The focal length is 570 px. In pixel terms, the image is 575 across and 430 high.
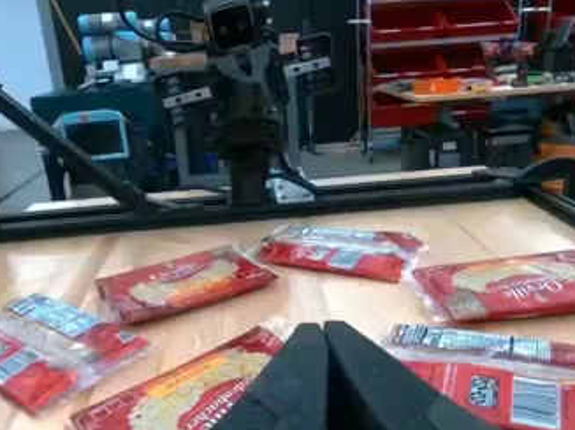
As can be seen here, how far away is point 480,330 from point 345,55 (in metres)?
3.844

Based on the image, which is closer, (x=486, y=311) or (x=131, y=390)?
(x=131, y=390)

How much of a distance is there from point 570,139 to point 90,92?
229.7 cm

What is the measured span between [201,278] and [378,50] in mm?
3497

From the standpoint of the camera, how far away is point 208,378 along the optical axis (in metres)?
0.376

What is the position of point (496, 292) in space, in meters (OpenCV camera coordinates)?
(0.174, 0.065, 0.481)

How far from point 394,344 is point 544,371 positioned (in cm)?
10.1

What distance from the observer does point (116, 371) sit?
412 mm

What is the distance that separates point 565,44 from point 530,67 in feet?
0.655

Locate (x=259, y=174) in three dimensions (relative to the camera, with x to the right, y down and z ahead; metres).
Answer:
(-0.037, -0.051, 0.730)

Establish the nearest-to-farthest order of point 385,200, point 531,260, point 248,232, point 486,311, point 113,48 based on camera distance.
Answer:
1. point 486,311
2. point 531,260
3. point 248,232
4. point 385,200
5. point 113,48

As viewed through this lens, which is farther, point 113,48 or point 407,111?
point 407,111

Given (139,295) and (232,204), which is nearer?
(139,295)

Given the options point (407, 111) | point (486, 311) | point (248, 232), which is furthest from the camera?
point (407, 111)

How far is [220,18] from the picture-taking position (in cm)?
57.4

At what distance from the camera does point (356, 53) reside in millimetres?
4031

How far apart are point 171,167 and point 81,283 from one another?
88.11 inches

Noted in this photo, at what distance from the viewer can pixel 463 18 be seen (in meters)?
3.757

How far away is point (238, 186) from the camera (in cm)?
73.5

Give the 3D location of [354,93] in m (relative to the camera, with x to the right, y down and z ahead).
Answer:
(0.469, -0.858, 4.145)

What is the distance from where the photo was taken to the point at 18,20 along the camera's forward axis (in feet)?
14.514

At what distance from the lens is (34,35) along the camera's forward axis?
445.5cm

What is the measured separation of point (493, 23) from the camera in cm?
366.1
